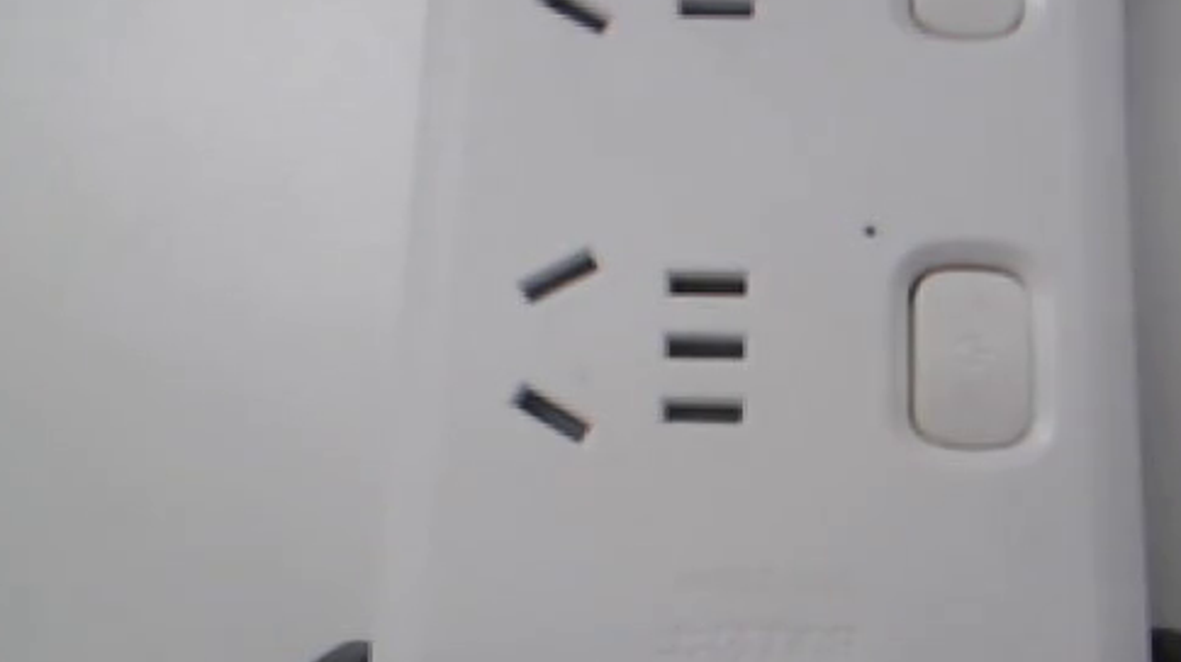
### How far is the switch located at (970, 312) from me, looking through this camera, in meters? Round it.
The depth is 0.11 meters.

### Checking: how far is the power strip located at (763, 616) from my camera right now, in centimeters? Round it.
About 11 centimeters from the camera.

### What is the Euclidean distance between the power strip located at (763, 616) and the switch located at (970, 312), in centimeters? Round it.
That's roughly 3 centimeters.

